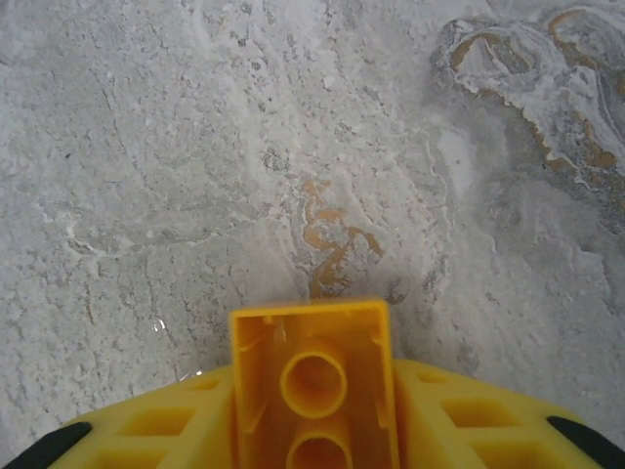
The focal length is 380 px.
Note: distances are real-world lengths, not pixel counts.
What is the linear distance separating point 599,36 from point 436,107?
0.152 ft

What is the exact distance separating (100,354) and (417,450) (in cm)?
8.4

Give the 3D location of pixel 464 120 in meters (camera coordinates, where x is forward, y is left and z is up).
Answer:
(0.100, -0.040, 0.030)

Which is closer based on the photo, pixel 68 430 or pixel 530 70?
pixel 68 430

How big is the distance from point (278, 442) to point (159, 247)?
0.058m

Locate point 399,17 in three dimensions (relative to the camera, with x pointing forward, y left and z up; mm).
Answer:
(104, -24, 60)

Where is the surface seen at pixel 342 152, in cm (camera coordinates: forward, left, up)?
(10.2, -0.8, 2.2)

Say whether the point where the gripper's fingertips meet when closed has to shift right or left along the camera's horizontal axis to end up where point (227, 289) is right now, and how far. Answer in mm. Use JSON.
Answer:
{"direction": "left", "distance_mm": 24}

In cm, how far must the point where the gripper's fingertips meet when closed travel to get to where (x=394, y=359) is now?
2.0

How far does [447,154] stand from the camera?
0.328 feet

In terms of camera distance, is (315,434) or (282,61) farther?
(282,61)

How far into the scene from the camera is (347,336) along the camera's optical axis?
8.4 cm

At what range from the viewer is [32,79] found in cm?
11.1

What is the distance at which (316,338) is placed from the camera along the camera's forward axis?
8.2 cm

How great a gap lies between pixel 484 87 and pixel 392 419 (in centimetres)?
8.5

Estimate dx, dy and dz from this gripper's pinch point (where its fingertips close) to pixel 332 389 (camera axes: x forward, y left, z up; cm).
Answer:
(-1.5, -0.3, 0.3)

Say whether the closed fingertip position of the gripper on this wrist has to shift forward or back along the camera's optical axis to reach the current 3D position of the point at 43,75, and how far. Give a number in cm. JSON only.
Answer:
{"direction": "forward", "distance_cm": 1.8}

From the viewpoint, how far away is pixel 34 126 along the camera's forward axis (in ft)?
0.360

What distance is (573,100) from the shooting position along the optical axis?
9.8 cm

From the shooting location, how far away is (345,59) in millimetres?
104

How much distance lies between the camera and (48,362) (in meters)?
0.103

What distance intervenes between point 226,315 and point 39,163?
2.76 inches

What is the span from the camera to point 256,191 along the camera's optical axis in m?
0.103

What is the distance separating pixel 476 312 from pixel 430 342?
0.014 metres
